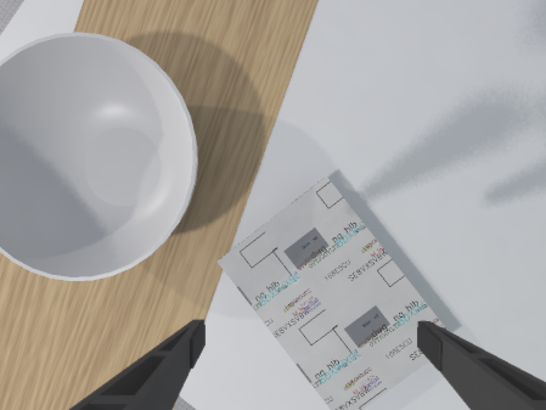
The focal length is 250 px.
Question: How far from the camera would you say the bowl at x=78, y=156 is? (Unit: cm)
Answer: I'd say 25.3 cm.

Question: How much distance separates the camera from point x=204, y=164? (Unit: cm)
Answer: Maybe 25.0 cm.

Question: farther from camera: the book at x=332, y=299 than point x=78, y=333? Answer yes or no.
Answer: No.

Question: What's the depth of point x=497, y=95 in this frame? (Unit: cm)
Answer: Roughly 23.0 cm.

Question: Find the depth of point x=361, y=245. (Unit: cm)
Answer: Somewhere near 22.5 cm.

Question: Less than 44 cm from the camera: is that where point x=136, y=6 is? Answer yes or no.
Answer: Yes.

